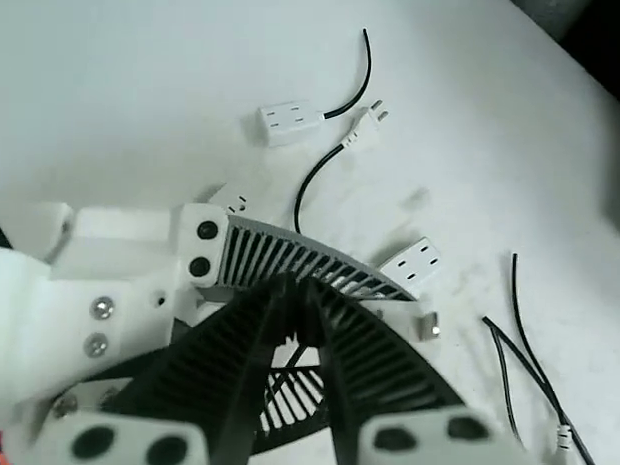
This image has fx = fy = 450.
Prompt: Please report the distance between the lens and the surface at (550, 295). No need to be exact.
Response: About 36 centimeters from the camera.

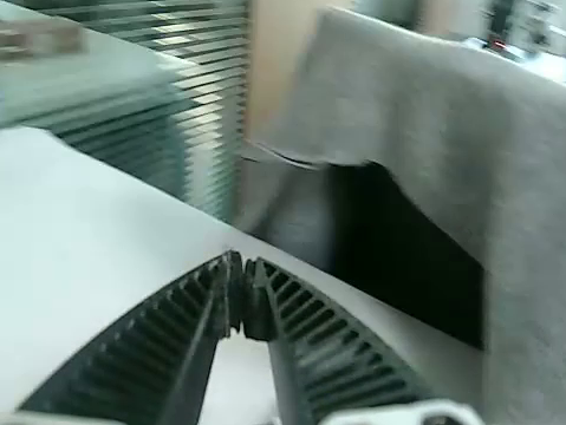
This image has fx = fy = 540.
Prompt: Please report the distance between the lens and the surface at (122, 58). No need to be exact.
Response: About 98 centimeters from the camera.

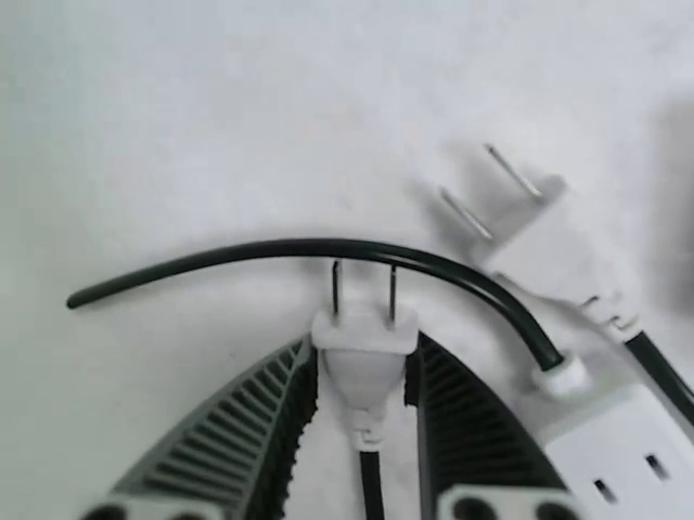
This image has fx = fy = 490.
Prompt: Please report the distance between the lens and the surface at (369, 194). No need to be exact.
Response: About 13 centimeters from the camera.

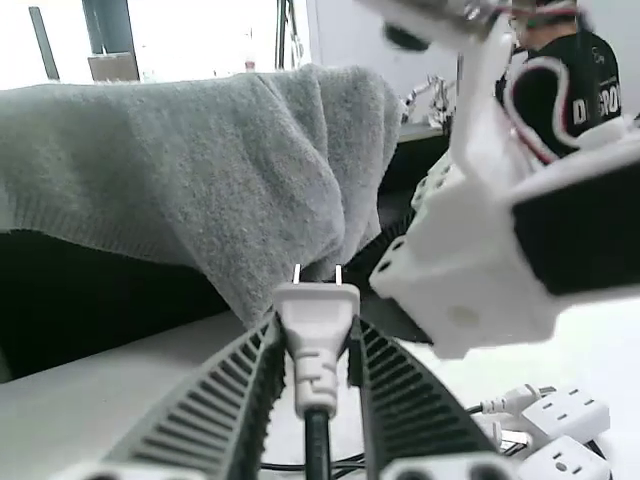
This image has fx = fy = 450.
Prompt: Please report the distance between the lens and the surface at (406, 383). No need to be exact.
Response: About 10 centimeters from the camera.

